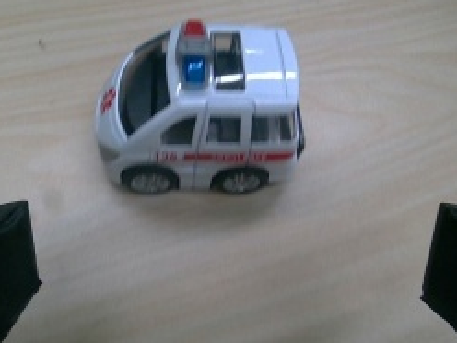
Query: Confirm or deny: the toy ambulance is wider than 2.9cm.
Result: Yes.
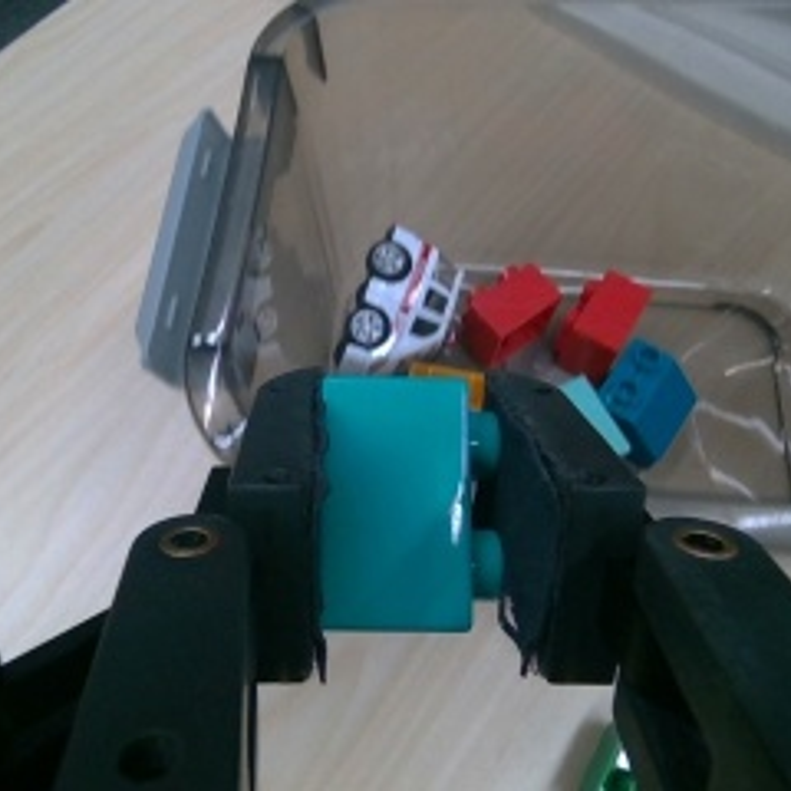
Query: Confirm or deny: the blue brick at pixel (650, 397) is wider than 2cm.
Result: Yes.
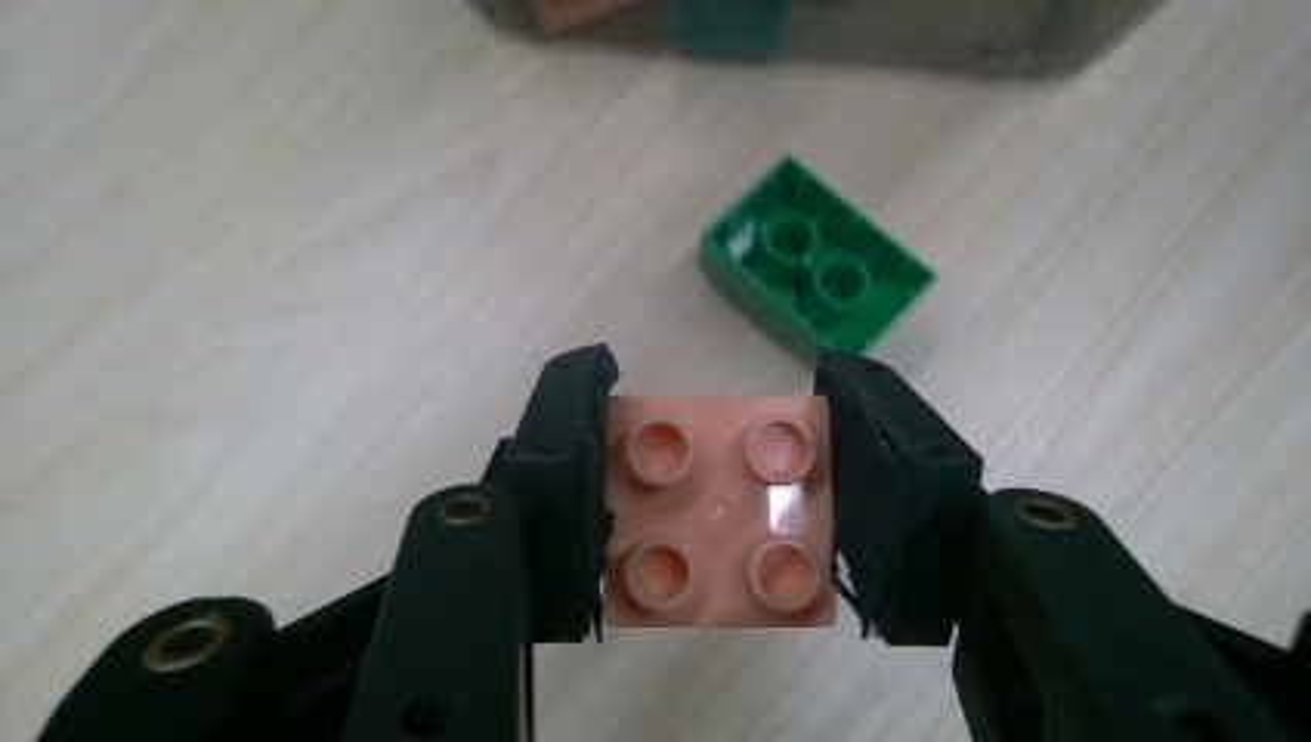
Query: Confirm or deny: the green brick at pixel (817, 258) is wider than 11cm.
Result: No.
